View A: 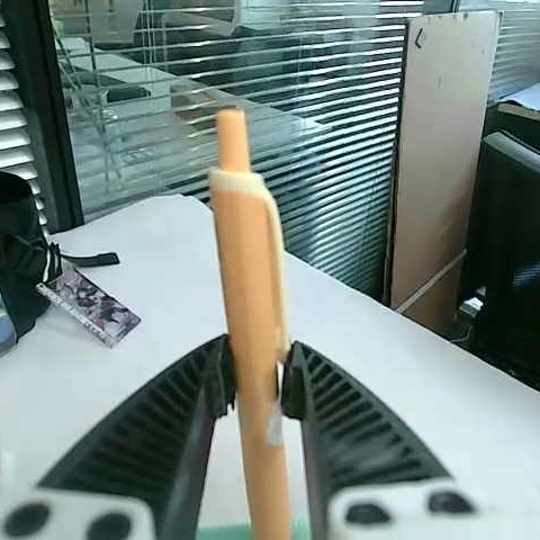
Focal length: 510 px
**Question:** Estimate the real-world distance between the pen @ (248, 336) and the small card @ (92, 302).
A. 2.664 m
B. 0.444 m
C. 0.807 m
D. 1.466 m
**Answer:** B

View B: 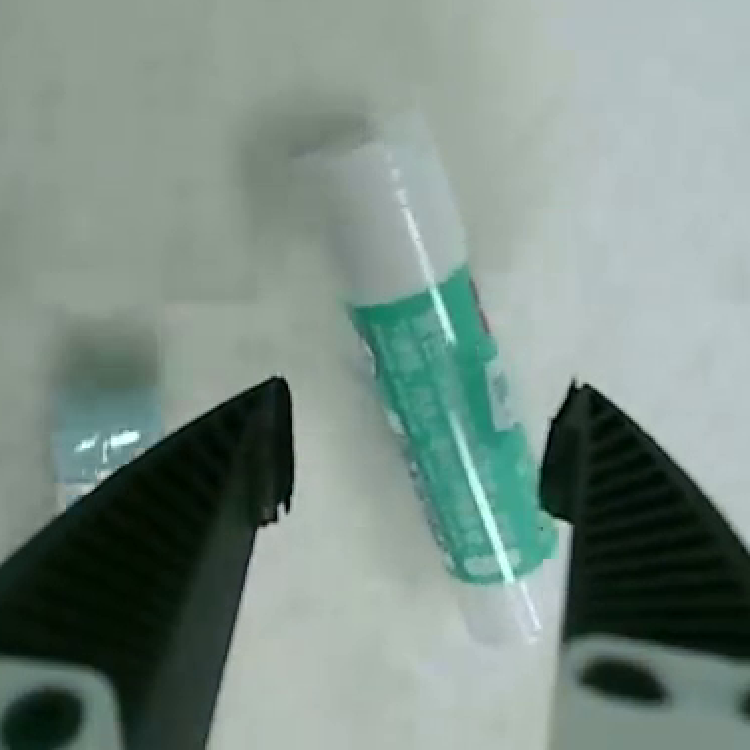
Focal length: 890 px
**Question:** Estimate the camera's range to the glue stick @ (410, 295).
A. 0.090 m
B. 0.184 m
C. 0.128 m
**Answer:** C

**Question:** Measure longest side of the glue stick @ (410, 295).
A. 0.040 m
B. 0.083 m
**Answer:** B

